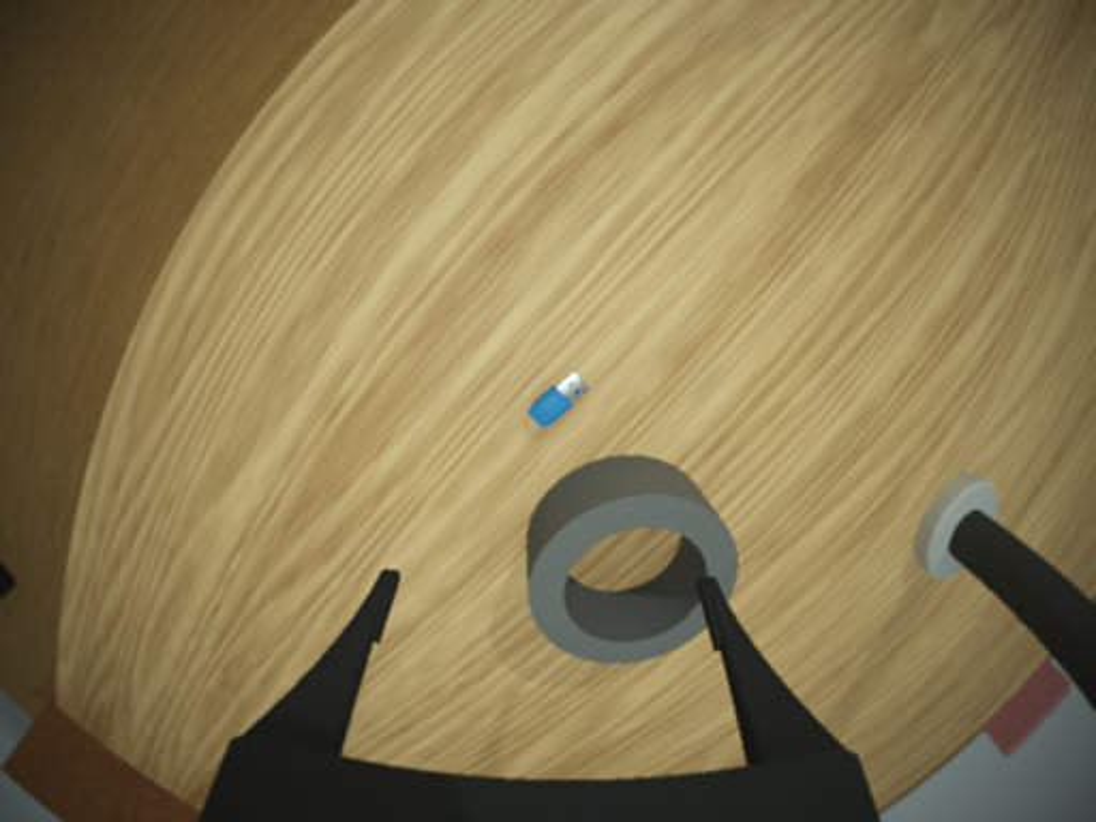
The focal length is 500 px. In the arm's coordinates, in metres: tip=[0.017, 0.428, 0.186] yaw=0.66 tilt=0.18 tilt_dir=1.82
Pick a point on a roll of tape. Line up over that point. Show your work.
Roll of tape: pixel (647, 604)
Spot straight below the gripper: (534, 439)
Offset right in the picture ≈ 0.068 m
Offset up in the picture ≈ -0.100 m
Picture right, in the arm's axes = (cos(yaw), sin(yaw)) = (cos(0.66), sin(0.66)) = (0.790, 0.613)
Picture up, in the arm's axes = (-sin(yaw), cos(yaw)) = (-0.613, 0.790)
Move = offset right · picture right + offset up · picture up = 0.068 · (0.790, 0.613) + (-0.100) · (-0.613, 0.790) = (0.115, -0.037) m
Goal = tip + move = (0.017, 0.428) + (0.115, -0.037) = (0.132, 0.391) m
Distance to move = √(0.115² + (-0.037)²) = 0.121 m
Lined up before the move (within 0.02 m)? 0.121 ≥ 0.02, so no
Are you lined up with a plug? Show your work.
Plug: pixel (557, 399)
Spot straight below the gripper: (534, 439)
Offset right in the picture ≈ 0.011 m
Offset up in the picture ≈ 0.024 m
Picture right, in the arm's axes = (cos(yaw), sin(yaw)) = (cos(0.66), sin(0.66)) = (0.790, 0.613)
Picture up, in the arm's axes = (-sin(yaw), cos(yaw)) = (-0.613, 0.790)
Move = offset right · picture right + offset up · picture up = 0.011 · (0.790, 0.613) + 0.024 · (-0.613, 0.790) = (-0.006, 0.026) m
Goal = tip + move = (0.017, 0.428) + (-0.006, 0.026) = (0.011, 0.454) m
Distance to move = √((-0.006)² + 0.026²) = 0.027 m
Lined up (within 0.02 m)? 0.027 ≥ 0.02, so no
